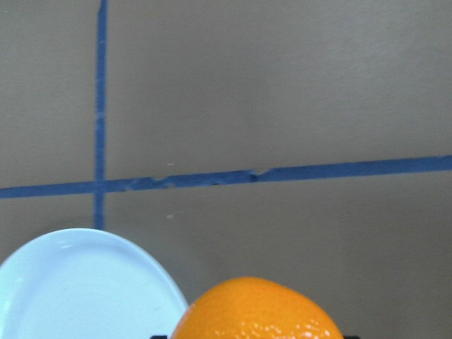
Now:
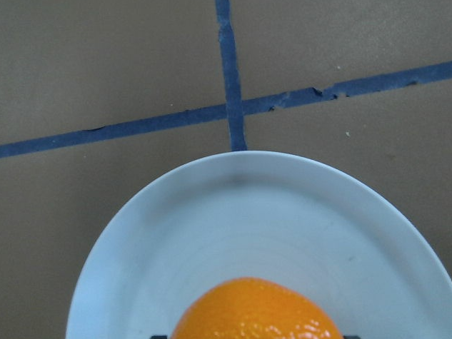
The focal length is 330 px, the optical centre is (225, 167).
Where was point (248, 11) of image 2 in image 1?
[117, 108]
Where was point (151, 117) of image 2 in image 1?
[41, 185]
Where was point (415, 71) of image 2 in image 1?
[219, 173]
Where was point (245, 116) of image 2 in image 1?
[105, 193]
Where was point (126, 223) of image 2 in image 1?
[12, 269]
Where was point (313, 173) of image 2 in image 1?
[131, 249]
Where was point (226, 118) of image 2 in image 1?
[92, 193]
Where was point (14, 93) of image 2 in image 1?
out of view
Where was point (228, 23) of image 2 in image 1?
[102, 116]
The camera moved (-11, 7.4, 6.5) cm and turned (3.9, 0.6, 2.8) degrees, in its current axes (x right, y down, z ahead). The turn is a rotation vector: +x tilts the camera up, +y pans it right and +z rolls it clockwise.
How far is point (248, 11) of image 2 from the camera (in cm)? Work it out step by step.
Same point in image 1: (117, 108)
Lens distortion: small
With the camera's turn undone = (117, 108) rotated by (-3.9, -0.6, -2.8) degrees = (112, 136)
Shift in x = 112 - 248 = -136 px
Pixels from centre = 112 - 225 = -113 px
Depth = (focal length * move right - pixels from centre * move ahead) / shift = (330 * (-11) - (-113) * 6.5) / (-136) = (-3630 - (-734.5)) / (-136) = -2895.5 / (-136) = 21.3 cm
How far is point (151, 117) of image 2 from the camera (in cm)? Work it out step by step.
Same point in image 1: (41, 185)
Lens distortion: small
With the camera's turn undone = (41, 185) rotated by (-3.9, -0.6, -2.8) degrees = (37, 217)
Shift in x = 37 - 151 = -114 px
Pixels from centre = 37 - 225 = -188 px
Depth = (focal length * move right - pixels from centre * move ahead) / shift = (330 * (-11) - (-188) * 6.5) / (-114) = (-3630 - (-1222)) / (-114) = -2408 / (-114) = 21.1 cm
